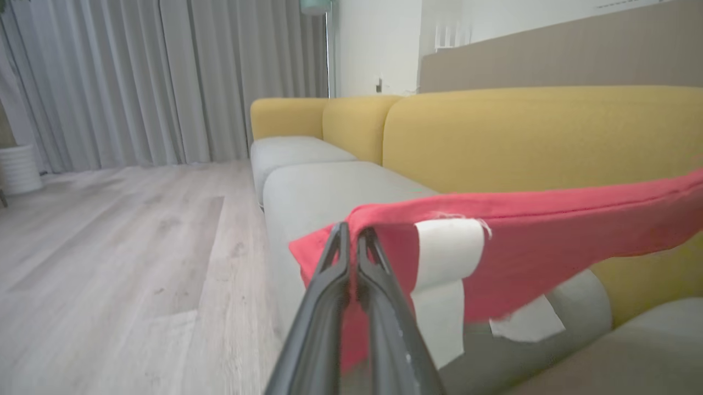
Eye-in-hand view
**Is pixel column 646, row 296 at less than 0.3 m from the camera?**
No.

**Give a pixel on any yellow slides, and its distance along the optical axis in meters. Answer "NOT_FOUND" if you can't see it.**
NOT_FOUND

**Point to a grey upholstered sofa seat, then give the depth in meters. Answer "NOT_FOUND" if you can't see it.**
column 329, row 192, 0.8 m

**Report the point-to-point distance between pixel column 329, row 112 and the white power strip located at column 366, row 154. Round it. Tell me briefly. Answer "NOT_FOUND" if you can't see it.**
NOT_FOUND

**Pixel column 89, row 236 and pixel column 234, row 18: which of them is farther from the lens? Use a full sentence.**
For pixel column 89, row 236 versus pixel column 234, row 18, the deeper object is pixel column 234, row 18.

